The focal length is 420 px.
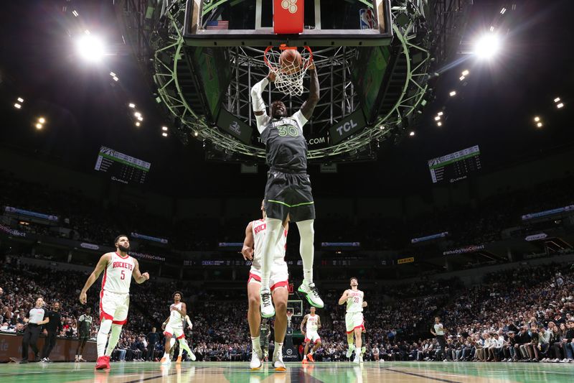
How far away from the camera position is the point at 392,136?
19375 millimetres

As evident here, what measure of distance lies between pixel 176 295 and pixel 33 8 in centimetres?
1468

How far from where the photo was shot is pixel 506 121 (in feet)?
102

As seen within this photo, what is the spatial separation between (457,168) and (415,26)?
24559 mm

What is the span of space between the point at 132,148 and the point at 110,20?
20625 mm

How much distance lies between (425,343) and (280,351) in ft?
72.9

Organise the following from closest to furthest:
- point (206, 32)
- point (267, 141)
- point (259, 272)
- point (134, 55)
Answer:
point (267, 141) < point (259, 272) < point (206, 32) < point (134, 55)

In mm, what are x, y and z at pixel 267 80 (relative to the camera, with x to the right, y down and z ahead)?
(-242, -1366, 5148)

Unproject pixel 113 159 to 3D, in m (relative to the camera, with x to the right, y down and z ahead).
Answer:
(-14.13, -2.57, 34.19)

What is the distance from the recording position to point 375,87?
14.9 meters

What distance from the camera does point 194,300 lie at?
37.4 m

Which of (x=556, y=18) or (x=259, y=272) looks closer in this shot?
(x=259, y=272)

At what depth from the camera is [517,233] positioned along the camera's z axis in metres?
30.8

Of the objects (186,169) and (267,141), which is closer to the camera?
(267,141)

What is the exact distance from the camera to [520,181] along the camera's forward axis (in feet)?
115

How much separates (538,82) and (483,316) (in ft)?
49.0

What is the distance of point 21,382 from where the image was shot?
10.1 feet

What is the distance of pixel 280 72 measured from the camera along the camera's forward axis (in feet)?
21.0

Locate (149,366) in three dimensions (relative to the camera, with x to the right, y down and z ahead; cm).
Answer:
(-250, 319, 764)

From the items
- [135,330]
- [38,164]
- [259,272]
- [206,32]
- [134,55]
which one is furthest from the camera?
[38,164]

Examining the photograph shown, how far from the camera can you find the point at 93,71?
24.2 meters

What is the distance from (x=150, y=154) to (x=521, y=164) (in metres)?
31.3
